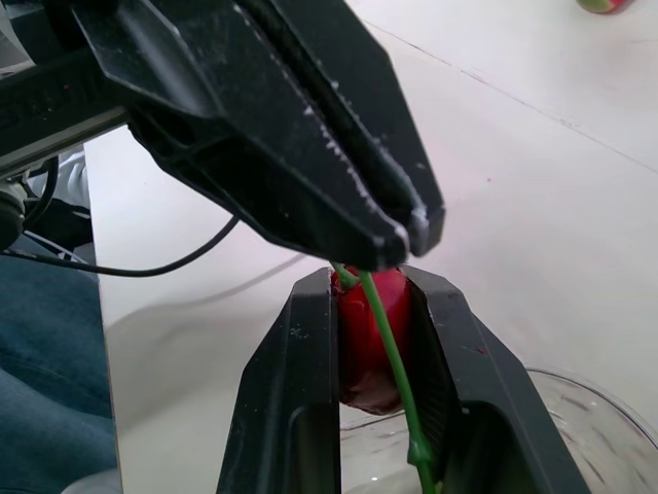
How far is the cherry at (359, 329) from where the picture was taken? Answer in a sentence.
The estimated depth of the cherry at (359, 329) from the camera is 71 millimeters.

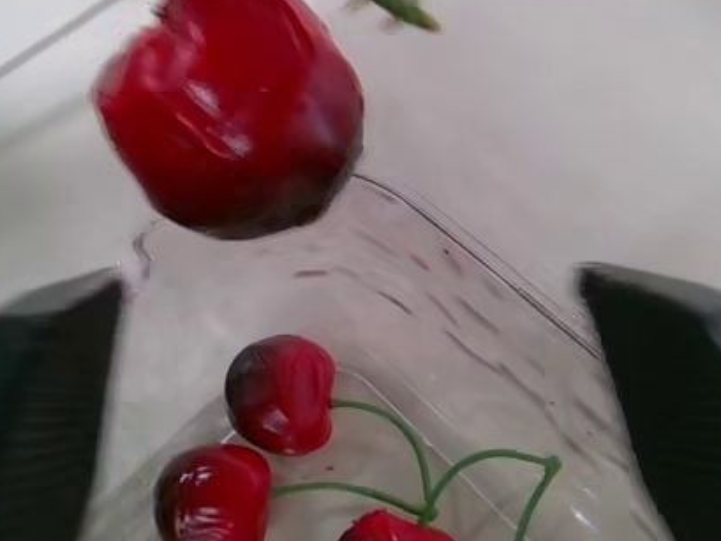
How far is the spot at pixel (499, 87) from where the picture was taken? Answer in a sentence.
The estimated depth of the spot at pixel (499, 87) from the camera is 238 millimeters.

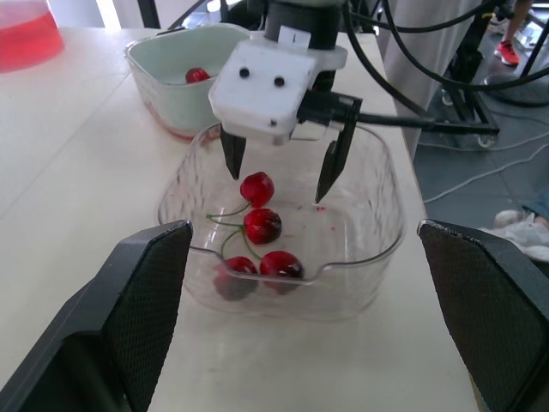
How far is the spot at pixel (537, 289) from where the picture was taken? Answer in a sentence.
The estimated depth of the spot at pixel (537, 289) from the camera is 62 millimeters.

